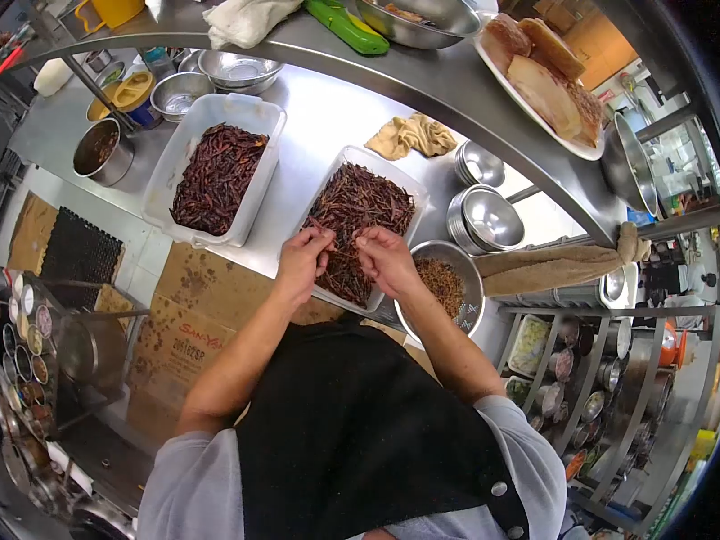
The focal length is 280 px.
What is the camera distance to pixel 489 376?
42.1 centimetres

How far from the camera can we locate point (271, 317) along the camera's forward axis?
414mm

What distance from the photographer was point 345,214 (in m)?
0.67

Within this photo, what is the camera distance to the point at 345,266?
0.66 m

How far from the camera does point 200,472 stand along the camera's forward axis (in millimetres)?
183

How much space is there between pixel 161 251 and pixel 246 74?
129.2 cm

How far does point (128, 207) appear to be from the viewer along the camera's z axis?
2.235 ft

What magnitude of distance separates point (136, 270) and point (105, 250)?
372mm

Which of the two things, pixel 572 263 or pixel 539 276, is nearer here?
pixel 572 263

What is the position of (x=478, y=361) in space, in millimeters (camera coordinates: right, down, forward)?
(208, 155, 428)

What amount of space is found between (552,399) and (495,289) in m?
1.03

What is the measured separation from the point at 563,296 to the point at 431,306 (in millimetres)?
1139

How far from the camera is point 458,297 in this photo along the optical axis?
0.70 m

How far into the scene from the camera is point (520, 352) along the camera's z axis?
1.42m

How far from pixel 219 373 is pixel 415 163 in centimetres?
71.7

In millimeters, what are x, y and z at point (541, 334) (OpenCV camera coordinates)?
(1133, 391, 1412)

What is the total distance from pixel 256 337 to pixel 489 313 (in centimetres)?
177.7

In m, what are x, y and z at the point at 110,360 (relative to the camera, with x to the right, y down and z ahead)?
(-1.621, 0.608, 1.183)

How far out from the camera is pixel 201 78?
1.836ft
